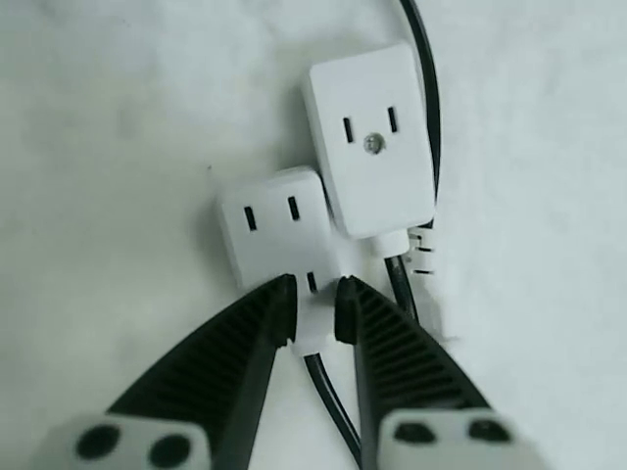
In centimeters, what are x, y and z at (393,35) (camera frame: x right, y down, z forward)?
(2.3, -6.4, 14.2)

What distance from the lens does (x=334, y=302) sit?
0.138 m

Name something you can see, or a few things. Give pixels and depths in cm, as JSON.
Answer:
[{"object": "two-slot socket", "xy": [269, 222], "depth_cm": 13.0}, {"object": "three-hole outlet", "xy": [371, 137], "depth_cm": 12.7}]

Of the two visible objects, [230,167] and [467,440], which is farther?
[230,167]

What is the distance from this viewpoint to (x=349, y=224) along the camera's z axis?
12.9 cm

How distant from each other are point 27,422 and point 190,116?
0.396 feet

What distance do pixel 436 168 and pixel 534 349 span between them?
0.076 meters

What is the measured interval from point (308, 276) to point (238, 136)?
0.051m

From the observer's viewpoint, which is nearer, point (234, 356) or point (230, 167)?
point (234, 356)

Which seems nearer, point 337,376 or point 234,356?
point 234,356

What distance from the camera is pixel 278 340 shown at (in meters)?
0.121

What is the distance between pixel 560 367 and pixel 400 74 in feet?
0.397

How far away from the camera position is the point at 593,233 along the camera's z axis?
0.155 m

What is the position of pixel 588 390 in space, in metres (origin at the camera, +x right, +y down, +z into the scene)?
(0.099, 0.058, 0.165)

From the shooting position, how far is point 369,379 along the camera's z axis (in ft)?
0.298

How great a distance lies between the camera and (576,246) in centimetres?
15.6

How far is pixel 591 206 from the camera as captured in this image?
0.154 metres

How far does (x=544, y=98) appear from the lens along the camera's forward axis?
0.148 metres
